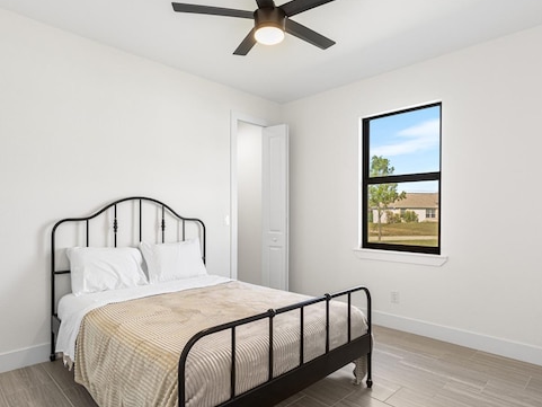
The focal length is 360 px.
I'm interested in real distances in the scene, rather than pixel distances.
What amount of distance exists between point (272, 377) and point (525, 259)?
8.10 feet

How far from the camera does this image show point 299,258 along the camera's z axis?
15.4ft

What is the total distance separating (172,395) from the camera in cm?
145

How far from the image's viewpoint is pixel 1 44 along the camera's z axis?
263 centimetres

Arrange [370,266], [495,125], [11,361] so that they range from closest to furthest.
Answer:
[11,361] < [495,125] < [370,266]

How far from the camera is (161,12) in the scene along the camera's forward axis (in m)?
2.73

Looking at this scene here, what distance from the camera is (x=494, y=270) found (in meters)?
3.23

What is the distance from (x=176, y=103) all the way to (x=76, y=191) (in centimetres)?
141

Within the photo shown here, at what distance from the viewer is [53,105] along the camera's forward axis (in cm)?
288

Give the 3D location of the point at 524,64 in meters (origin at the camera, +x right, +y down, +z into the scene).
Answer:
(2.09, -1.14, 3.11)

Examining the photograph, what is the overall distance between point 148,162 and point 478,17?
3.07m

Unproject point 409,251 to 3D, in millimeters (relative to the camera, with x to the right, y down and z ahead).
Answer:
(1459, 517, 3851)

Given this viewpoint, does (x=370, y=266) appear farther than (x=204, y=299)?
Yes

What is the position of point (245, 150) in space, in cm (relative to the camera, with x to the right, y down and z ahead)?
(-42, -82, 559)

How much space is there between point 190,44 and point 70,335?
8.48 feet

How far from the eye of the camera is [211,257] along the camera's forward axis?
4102 mm

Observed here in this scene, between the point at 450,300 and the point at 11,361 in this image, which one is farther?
the point at 450,300

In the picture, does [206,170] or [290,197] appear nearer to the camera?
[206,170]

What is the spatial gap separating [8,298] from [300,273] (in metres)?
3.16

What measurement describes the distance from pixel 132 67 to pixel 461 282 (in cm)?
372

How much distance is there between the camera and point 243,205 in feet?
18.3

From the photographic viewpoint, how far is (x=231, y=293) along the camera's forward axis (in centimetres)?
282

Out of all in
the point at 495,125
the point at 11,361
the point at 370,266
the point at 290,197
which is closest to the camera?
the point at 11,361
